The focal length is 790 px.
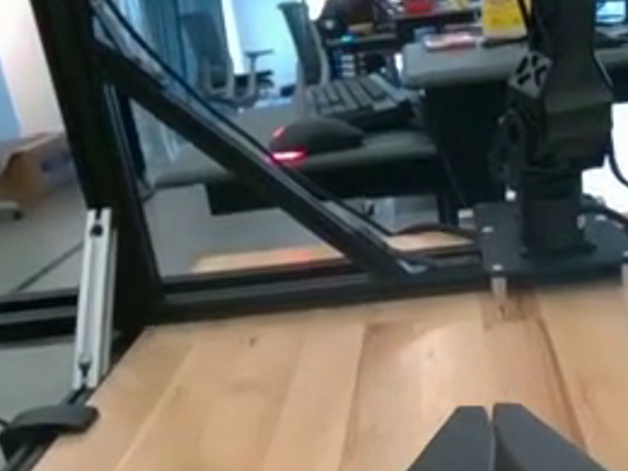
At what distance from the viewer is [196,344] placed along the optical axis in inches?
25.33

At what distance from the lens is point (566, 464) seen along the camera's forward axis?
8.0 cm

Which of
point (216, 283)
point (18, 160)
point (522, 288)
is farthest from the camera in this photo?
point (18, 160)

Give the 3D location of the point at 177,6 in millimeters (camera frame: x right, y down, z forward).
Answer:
(-788, -1358, 4959)

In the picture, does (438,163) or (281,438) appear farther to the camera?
(438,163)

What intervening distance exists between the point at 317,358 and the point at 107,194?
0.227 metres

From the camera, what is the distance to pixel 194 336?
26.05 inches

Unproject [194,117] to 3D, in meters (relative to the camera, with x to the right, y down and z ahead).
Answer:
(-0.094, -0.095, 0.667)

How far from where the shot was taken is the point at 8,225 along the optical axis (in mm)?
4803

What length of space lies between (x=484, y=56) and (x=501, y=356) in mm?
584

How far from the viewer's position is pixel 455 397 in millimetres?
486

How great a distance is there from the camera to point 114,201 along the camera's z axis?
2.197 ft

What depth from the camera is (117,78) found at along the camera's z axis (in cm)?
65.1

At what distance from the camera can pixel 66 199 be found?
207.53 inches

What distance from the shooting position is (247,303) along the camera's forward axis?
0.687 meters

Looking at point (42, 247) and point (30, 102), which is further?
point (30, 102)

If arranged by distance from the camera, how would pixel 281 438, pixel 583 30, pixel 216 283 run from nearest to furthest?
pixel 281 438
pixel 583 30
pixel 216 283

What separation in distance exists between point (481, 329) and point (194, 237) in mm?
485

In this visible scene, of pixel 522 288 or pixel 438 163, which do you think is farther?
pixel 438 163

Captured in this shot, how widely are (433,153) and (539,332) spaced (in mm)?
443

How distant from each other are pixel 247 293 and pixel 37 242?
12.654ft

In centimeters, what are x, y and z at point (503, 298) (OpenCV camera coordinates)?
(15.6, 5.1, 62.7)

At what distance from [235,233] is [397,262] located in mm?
339
